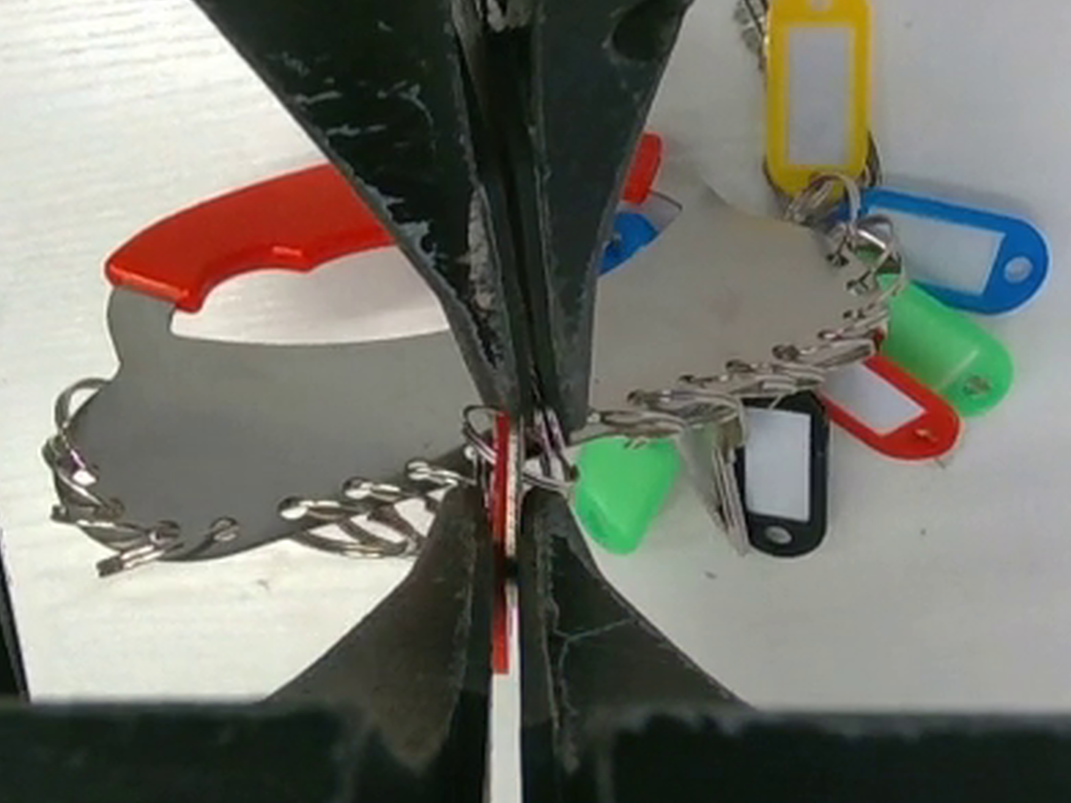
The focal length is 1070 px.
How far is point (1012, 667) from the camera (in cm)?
25.2
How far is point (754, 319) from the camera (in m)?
0.20
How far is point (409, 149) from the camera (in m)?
0.10
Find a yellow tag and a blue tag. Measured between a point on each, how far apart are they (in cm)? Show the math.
Yellow tag: pixel (820, 20), depth ≈ 23.3 cm
Blue tag: pixel (973, 258), depth ≈ 23.9 cm
Gap in the image plane ≈ 6.3 cm
Depth gap = 23.9 − 23.3 = 0.6 cm
Distance = √(gap in the image plane² + depth gap²) = √(6.3² + 0.6²) = 6.3 cm
